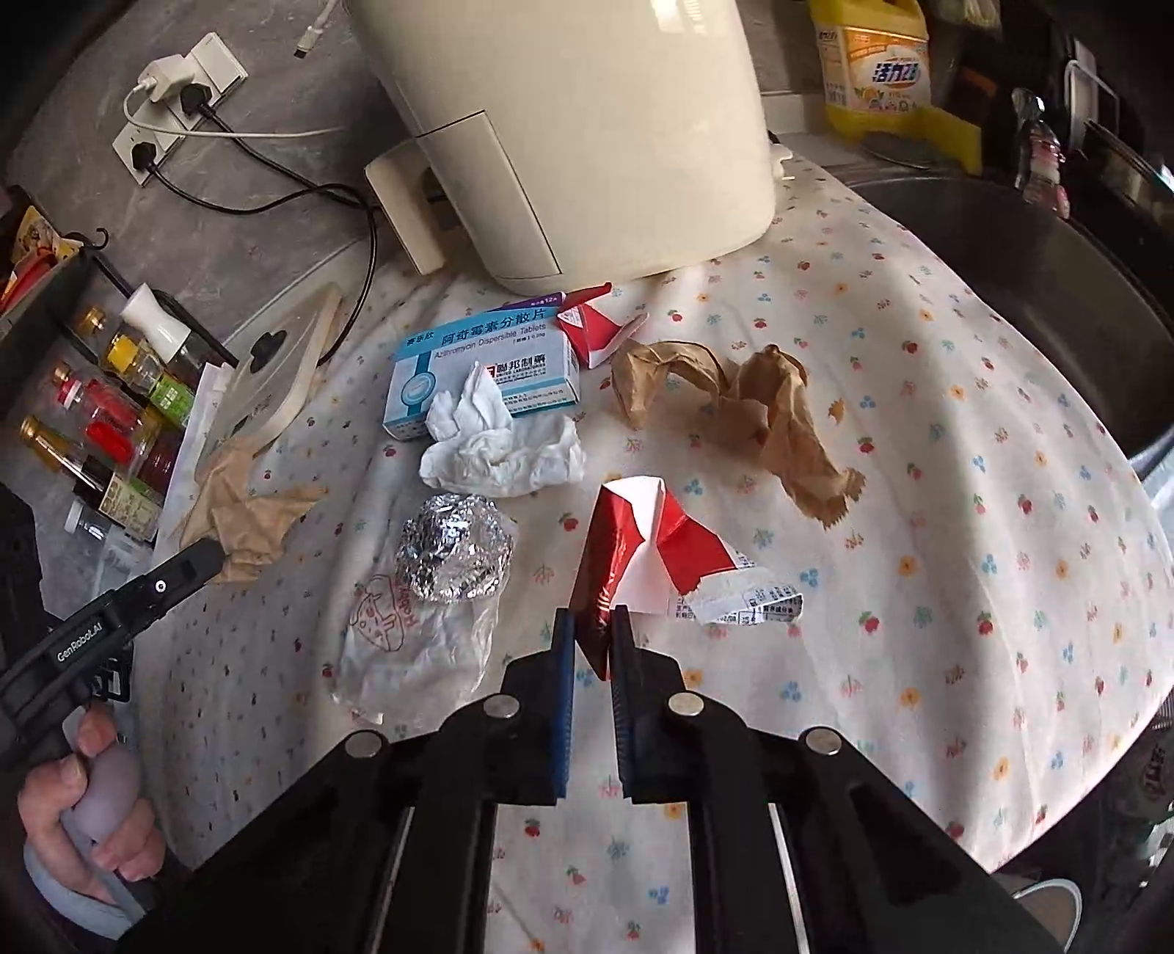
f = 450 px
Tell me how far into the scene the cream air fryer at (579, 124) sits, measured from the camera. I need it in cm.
Close to 15.7 centimeters.
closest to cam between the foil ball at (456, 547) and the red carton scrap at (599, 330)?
The foil ball sits closer.
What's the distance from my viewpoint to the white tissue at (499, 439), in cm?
Looks like 19.7 centimeters.
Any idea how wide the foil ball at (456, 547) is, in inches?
1.8 inches, roughly.
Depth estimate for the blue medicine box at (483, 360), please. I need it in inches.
I'd estimate 8.6 inches.
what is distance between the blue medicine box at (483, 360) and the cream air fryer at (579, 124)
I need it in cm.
I'd say 13.2 centimeters.
